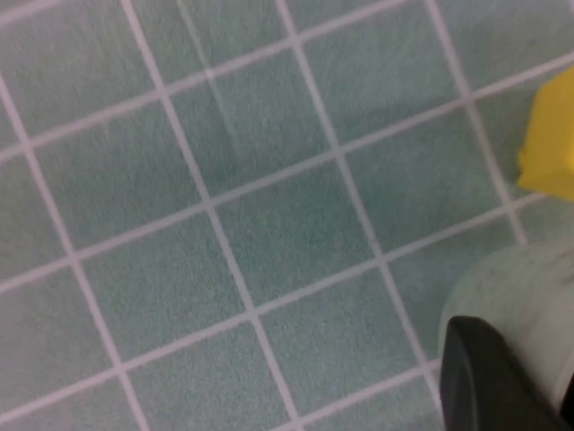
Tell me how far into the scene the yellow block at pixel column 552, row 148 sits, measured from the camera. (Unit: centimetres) As far as I can tell, the yellow block at pixel column 552, row 148 is 18.3 centimeters from the camera.
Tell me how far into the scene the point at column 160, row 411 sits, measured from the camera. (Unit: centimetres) As far as I can tell, the point at column 160, row 411 is 20.0 centimeters from the camera.
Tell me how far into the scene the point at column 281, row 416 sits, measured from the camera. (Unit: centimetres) As far as I can tell, the point at column 281, row 416 is 20.1 centimeters from the camera.
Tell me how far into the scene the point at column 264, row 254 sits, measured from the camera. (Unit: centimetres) As far as I can tell, the point at column 264, row 254 is 20.4 centimeters from the camera.
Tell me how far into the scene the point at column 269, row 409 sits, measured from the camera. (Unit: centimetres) As far as I can tell, the point at column 269, row 409 is 20.1 centimeters from the camera.
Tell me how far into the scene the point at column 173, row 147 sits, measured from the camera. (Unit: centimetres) As far as I can tell, the point at column 173, row 147 is 20.5 centimeters from the camera.
